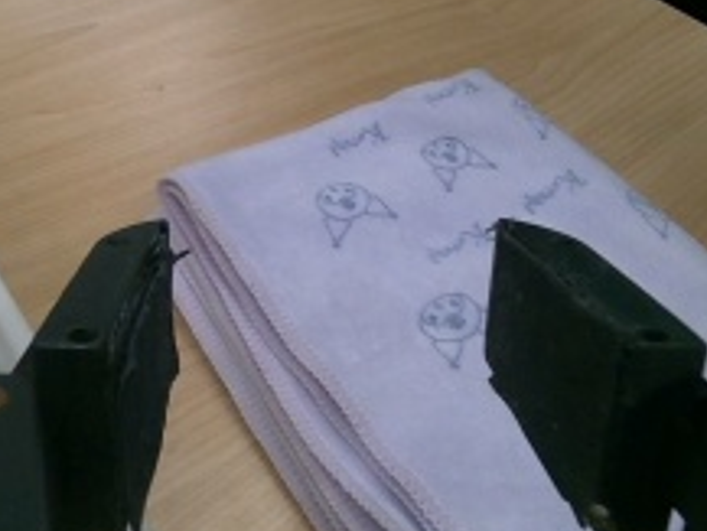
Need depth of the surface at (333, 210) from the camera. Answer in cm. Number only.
25.4
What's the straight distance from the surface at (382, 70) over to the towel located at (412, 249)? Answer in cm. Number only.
14.2
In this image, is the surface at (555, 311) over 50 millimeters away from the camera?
Yes
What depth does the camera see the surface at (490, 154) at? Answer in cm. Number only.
29.0
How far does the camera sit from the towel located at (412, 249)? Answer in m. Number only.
0.255
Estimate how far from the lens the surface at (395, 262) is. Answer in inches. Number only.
9.8
